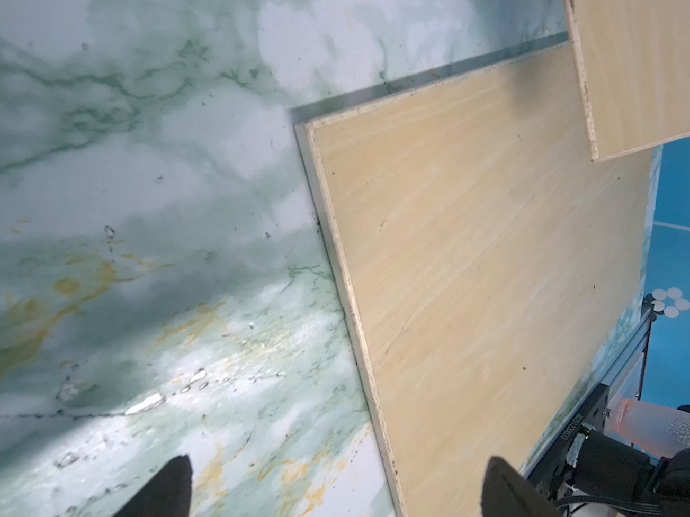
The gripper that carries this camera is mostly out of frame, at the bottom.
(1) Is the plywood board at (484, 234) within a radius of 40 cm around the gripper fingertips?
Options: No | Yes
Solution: Yes
